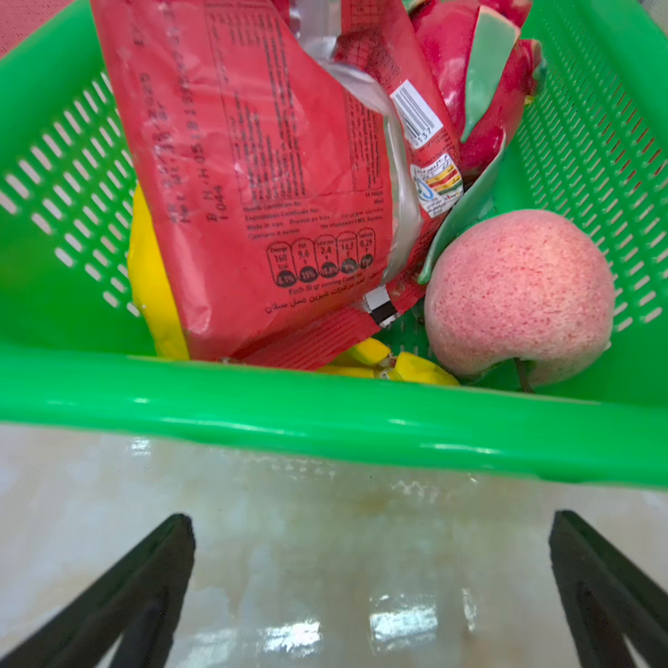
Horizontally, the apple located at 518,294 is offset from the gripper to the right.
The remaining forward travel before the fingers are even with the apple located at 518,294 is 2.2 inches.
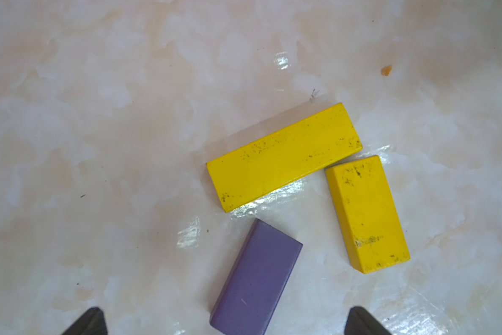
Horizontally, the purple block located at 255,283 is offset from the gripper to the right.
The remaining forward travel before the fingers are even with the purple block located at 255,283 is 1.9 inches.
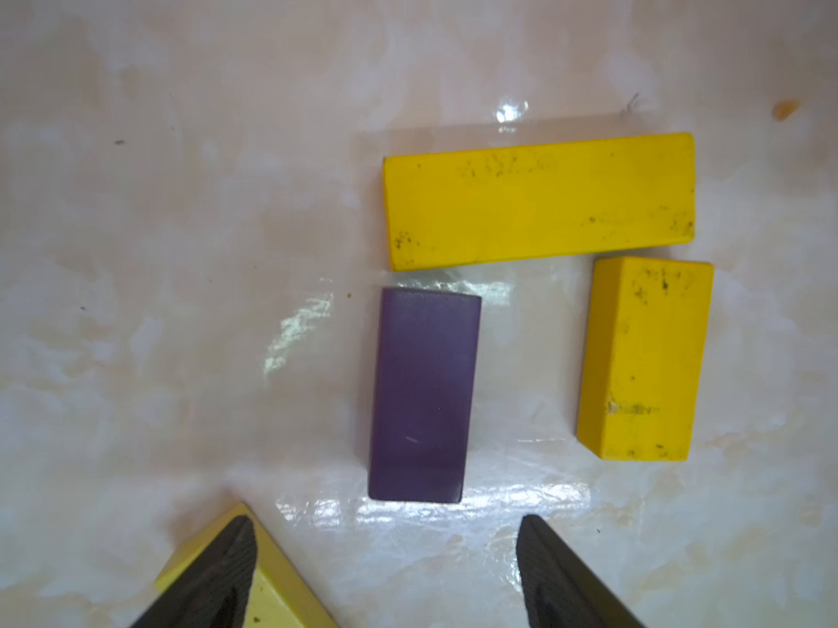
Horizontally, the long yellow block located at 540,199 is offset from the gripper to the right.
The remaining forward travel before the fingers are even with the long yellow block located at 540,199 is 1.8 inches.
